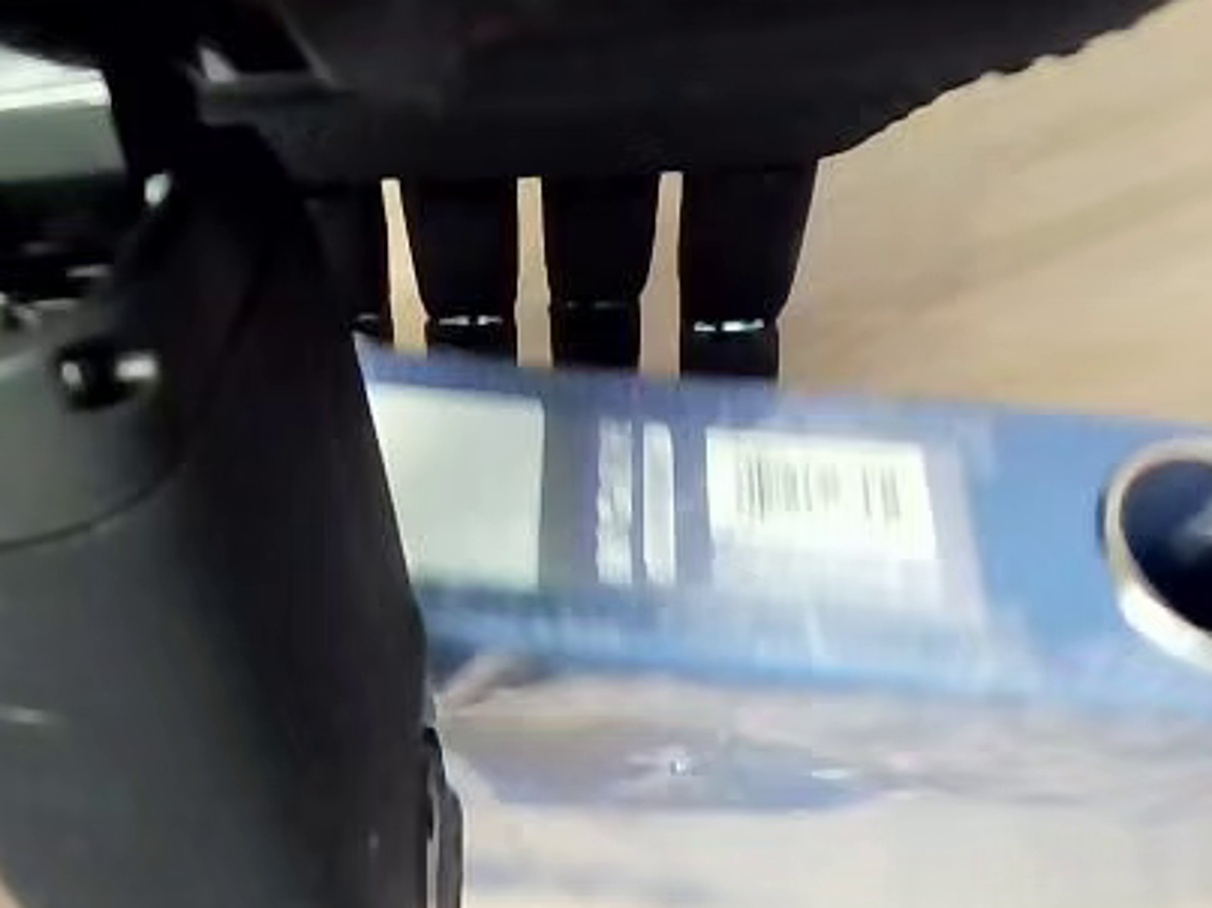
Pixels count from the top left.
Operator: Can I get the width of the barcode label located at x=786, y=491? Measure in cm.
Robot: 1.3
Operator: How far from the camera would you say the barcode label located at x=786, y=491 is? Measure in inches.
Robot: 3.9
